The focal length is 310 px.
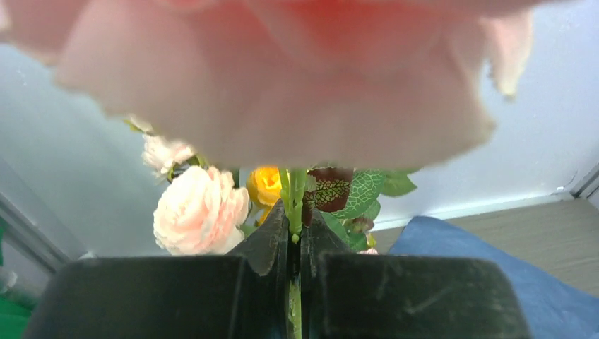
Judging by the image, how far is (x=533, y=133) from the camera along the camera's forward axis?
59.0 centimetres

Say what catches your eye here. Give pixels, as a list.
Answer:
- green stem (293,205)

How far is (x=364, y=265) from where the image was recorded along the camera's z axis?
0.035m

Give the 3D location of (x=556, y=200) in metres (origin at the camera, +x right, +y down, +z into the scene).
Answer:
(0.633, 0.070, 0.742)

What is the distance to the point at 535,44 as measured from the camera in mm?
455

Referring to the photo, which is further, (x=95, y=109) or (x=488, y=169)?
(x=488, y=169)

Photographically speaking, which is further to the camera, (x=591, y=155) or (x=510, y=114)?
(x=591, y=155)

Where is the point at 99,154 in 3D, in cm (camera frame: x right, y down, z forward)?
(-28.8, -2.5, 43.8)

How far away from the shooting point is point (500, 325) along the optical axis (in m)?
0.030

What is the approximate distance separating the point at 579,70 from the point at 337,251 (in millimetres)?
645

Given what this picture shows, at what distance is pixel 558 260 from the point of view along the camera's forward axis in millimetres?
622

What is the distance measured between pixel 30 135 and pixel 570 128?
916mm

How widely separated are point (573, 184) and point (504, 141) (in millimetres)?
337

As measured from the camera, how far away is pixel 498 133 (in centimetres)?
57.2

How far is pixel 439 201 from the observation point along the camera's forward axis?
69.2 cm

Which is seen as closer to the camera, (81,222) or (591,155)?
(81,222)

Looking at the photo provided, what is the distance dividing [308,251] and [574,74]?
0.649 metres

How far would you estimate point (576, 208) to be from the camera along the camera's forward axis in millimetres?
722
